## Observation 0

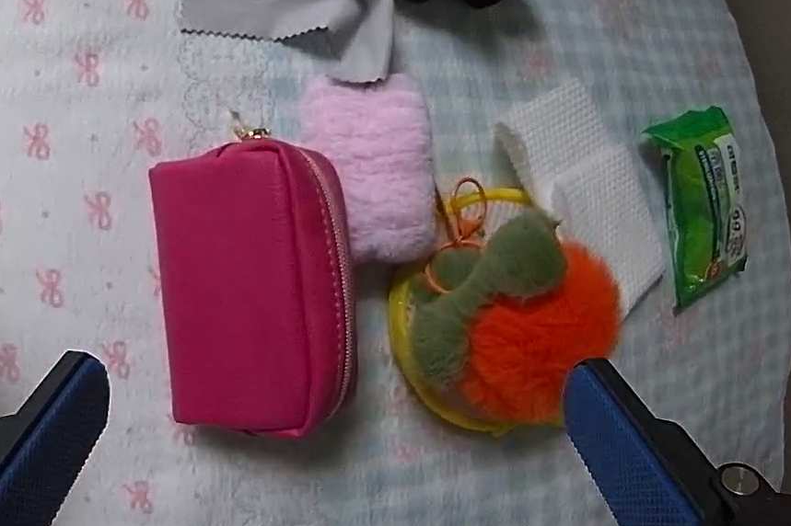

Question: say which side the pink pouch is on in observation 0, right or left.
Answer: left

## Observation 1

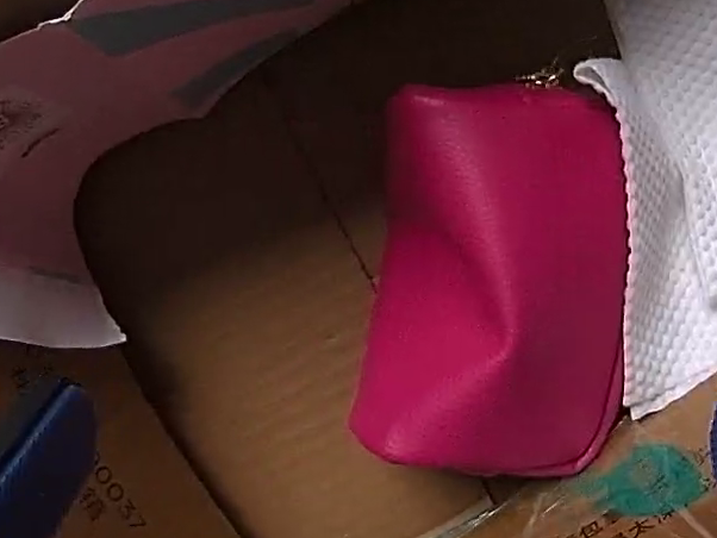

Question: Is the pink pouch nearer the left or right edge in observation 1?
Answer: right

